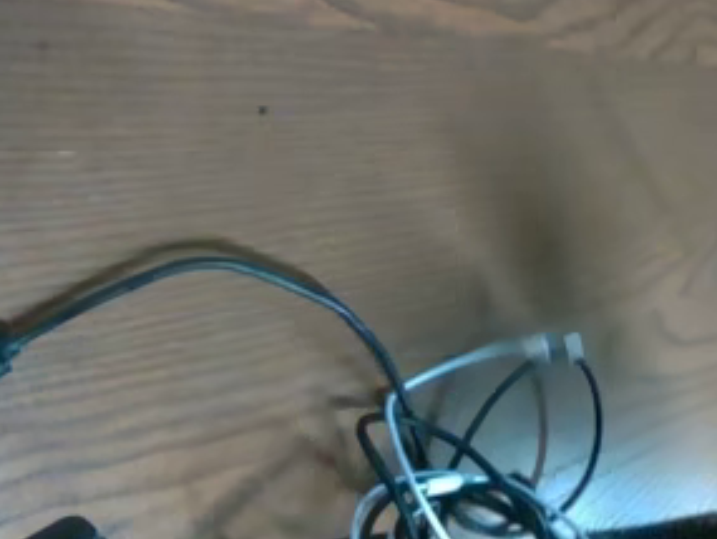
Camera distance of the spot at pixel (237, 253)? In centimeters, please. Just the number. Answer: 33.4
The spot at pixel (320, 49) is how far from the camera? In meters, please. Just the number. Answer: 0.369
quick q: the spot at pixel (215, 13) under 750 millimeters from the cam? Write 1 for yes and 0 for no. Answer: 1
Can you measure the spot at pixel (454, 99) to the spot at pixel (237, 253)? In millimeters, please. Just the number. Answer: 160
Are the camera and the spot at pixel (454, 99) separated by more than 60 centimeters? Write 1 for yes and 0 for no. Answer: 0
